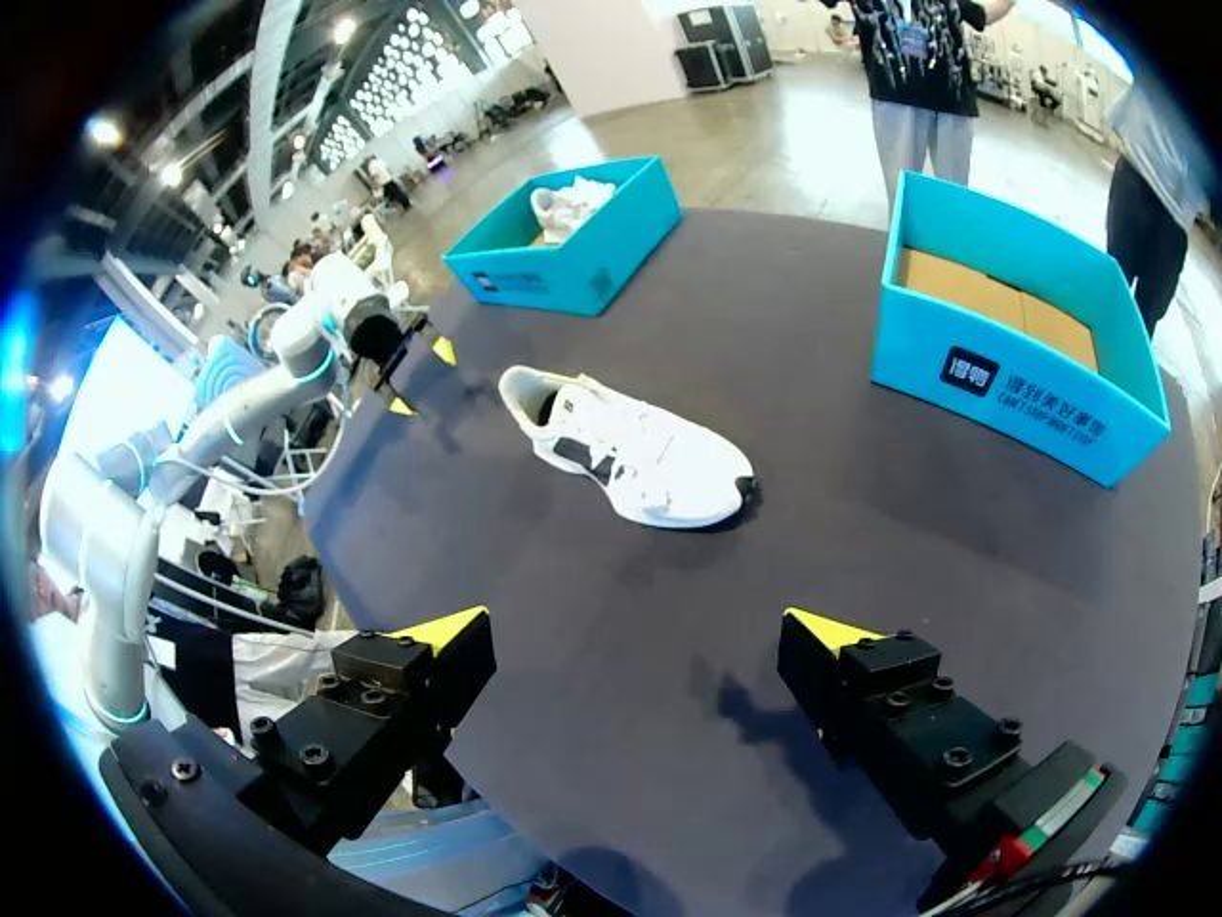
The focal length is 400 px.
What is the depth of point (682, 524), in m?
0.384
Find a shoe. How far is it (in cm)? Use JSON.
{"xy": [663, 469], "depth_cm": 37.1}
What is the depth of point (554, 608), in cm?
41.4
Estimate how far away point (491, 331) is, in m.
0.699
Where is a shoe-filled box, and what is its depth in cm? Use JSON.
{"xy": [503, 266], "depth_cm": 58.8}
